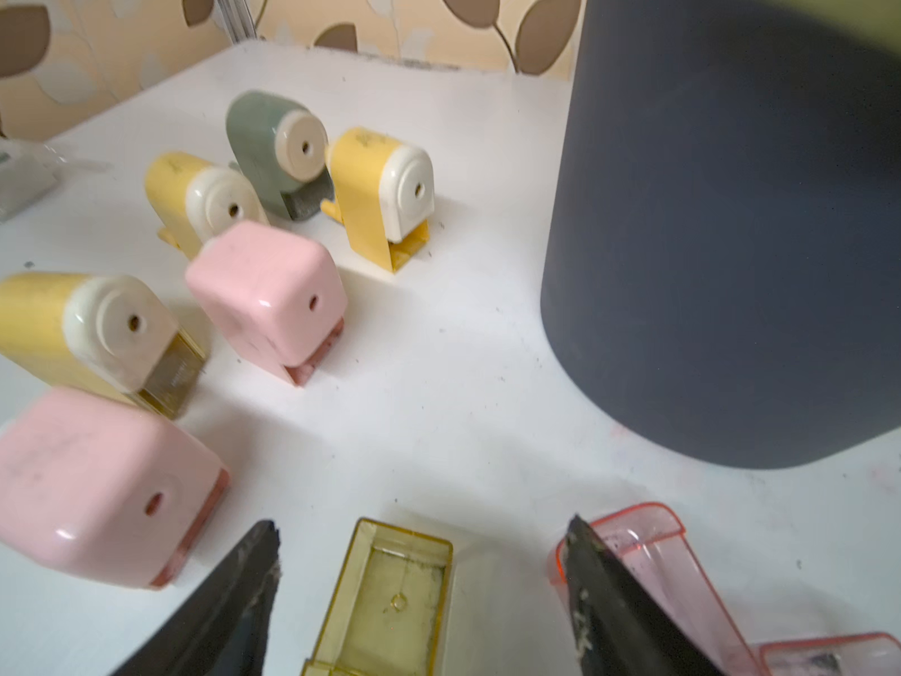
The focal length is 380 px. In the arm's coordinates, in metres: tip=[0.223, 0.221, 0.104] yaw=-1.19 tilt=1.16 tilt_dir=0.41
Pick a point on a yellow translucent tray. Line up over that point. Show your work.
Yellow translucent tray: at (398, 597)
Spot straight below the gripper: (438, 600)
Gap right in the image ≈ -0.018 m
Gap up in the image ≈ 0.002 m
Image right, in the arm's axes = (cos(yaw), sin(yaw)) = (cos(-1.19), sin(-1.19)) = (0.372, -0.928)
Image up, in the arm's axes = (-sin(yaw), cos(yaw)) = (0.928, 0.372)
Move = gap right × image right + gap up × image up = -0.018 × (0.372, -0.928) + 0.002 × (0.928, 0.372) = (-0.005, 0.017) m
Goal = tip + move = (0.223, 0.221) + (-0.005, 0.017) = (0.218, 0.238) m
Length of the move = √((-0.005)² + 0.017²) = 0.018 m
Lined up already (within 0.02 m)? 0.018 < 0.02, so yes
